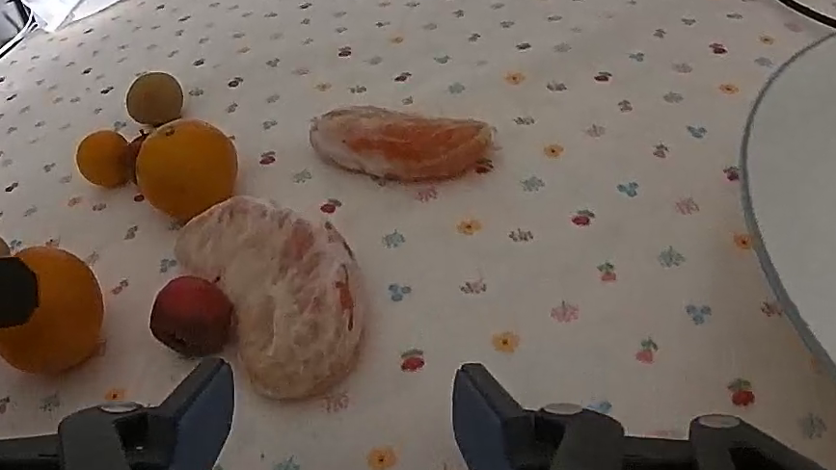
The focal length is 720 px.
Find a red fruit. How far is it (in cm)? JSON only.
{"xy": [194, 317], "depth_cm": 21.0}
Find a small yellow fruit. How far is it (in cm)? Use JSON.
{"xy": [103, 152], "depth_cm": 30.5}
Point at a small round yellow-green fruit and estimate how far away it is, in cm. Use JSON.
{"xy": [156, 99], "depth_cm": 33.8}
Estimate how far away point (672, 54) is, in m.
0.285
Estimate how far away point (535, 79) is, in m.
0.292
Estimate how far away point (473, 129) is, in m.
0.251
